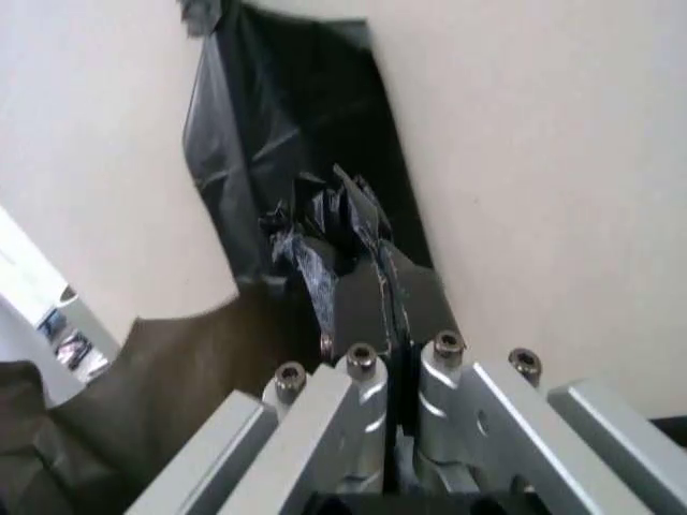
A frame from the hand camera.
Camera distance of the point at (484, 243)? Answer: 18.2 in.
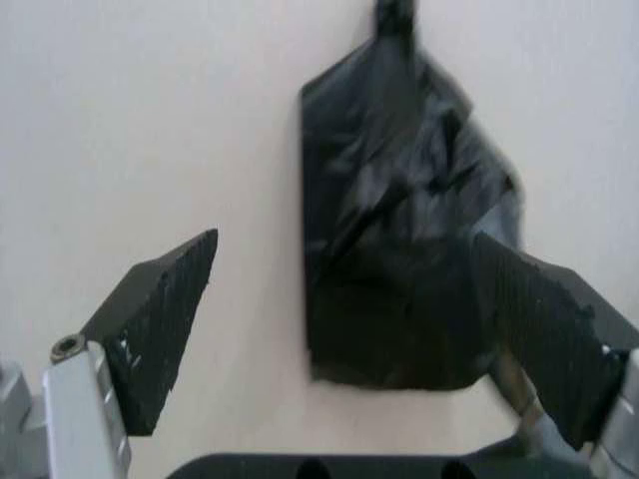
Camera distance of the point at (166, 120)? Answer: 16.3 in.
